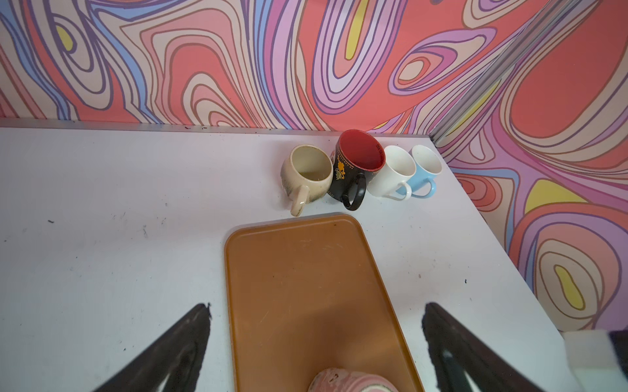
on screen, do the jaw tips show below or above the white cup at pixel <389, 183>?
below
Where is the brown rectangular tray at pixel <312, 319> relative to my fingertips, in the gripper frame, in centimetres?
left 0.2 cm, down 23.9 cm, forward 16.8 cm
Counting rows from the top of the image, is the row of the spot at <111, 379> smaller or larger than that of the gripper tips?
larger
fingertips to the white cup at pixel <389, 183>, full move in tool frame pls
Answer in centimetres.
right 16.4 cm, down 10.7 cm, forward 37.1 cm
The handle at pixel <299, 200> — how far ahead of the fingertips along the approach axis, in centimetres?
27.2 cm
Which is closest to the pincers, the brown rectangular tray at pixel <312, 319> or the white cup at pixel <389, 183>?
the brown rectangular tray
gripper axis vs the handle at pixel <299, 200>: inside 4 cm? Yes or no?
no
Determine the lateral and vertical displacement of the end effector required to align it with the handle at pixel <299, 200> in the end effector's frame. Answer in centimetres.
left 2.4 cm, down 9.3 cm
